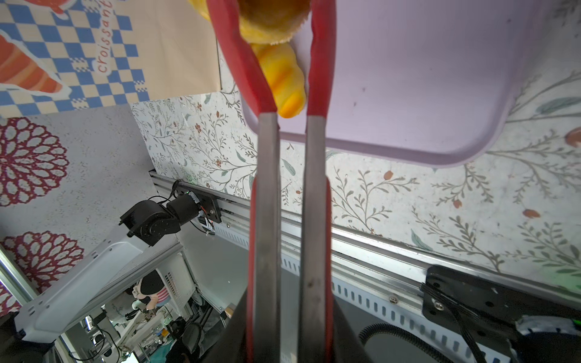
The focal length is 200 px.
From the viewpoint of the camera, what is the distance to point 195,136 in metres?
0.427

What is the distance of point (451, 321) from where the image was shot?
0.215 metres

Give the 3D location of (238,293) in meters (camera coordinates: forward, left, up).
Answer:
(0.611, 0.150, -0.330)

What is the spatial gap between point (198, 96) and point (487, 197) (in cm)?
41.2

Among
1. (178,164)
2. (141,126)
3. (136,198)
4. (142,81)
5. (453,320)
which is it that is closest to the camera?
(453,320)

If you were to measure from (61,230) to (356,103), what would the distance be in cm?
82.1

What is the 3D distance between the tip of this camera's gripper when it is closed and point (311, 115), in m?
0.075

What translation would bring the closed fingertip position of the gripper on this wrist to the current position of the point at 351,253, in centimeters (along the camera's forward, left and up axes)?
(18.5, -8.7, -4.8)

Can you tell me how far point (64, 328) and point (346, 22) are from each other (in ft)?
2.080

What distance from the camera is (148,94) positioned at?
251 mm

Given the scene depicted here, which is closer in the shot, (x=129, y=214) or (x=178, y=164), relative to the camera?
(x=129, y=214)

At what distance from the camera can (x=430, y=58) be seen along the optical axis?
0.510 ft

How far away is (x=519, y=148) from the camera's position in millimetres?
146

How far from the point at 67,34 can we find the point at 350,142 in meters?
0.284

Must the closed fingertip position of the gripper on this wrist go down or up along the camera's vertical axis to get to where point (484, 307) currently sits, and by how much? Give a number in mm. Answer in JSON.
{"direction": "down", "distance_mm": 64}

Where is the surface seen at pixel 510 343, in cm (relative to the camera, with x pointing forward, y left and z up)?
(18.0, -19.7, -13.9)

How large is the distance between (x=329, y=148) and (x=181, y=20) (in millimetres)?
231

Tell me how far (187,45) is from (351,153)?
24.3 centimetres

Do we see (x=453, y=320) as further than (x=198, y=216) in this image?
No

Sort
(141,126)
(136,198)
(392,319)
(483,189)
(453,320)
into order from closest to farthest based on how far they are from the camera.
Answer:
(483,189) → (453,320) → (392,319) → (141,126) → (136,198)

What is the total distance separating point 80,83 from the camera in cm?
20.3

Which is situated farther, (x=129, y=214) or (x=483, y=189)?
(x=129, y=214)

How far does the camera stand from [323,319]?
62 mm

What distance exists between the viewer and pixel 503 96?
5.41 inches

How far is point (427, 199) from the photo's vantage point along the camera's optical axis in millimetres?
197

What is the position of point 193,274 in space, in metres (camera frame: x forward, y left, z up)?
(0.867, 0.405, -0.393)

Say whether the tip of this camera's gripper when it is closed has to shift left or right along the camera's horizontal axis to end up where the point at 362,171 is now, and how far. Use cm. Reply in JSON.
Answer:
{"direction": "right", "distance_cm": 8.4}
